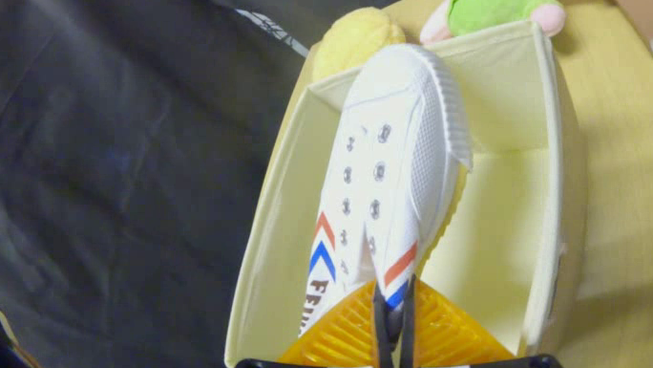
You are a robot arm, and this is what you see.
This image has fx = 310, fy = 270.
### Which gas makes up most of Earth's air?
Nitrogen

### How much distance separates the camera from the white sneaker located at <389, 170>? Round it.
5 inches

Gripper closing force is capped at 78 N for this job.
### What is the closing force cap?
The closing force is capped at 78 N.

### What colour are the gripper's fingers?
The gripper's fingers are orange.

### What is the true 3D distance from the open cream storage box located at <557, 190> to the yellow plush located at <355, 42>? Round it.
15 inches

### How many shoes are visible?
One

### The open cream storage box located at <557, 190> — depth? Round it.
4 inches

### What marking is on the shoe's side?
It has red and blue slanted stripes.

### What's the camera's distance to the yellow plush located at <355, 42>? Round it.
16 inches

